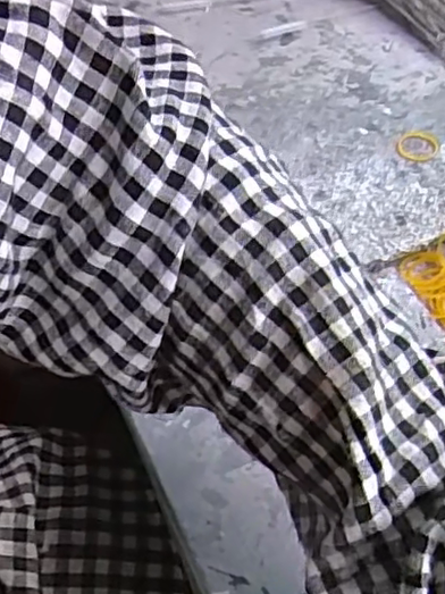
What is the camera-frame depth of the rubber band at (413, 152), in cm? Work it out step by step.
Opposite edges: (395, 147), (439, 147)
Real size parallel to the image plane ~ 3.2 cm
Apparent size = 439 - 395 = 44 px
Focal length ~ 700 px
Depth = focal length * real size / apparent size = 700 * 3.2 / 44 = 50.9 cm
